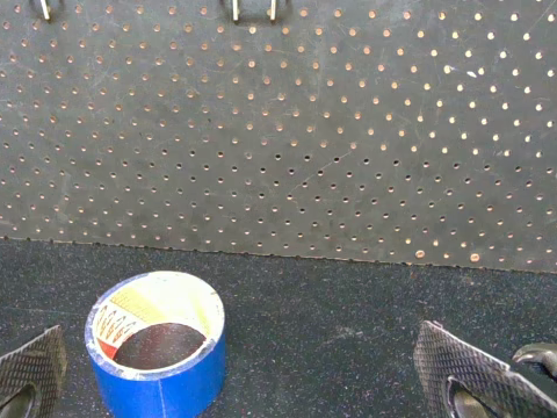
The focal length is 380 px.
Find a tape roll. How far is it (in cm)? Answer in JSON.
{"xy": [154, 334], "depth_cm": 29.6}
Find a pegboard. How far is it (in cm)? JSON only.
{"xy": [381, 131], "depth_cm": 31.8}
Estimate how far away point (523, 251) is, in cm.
35.3
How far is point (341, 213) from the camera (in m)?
0.356
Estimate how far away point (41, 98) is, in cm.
34.1
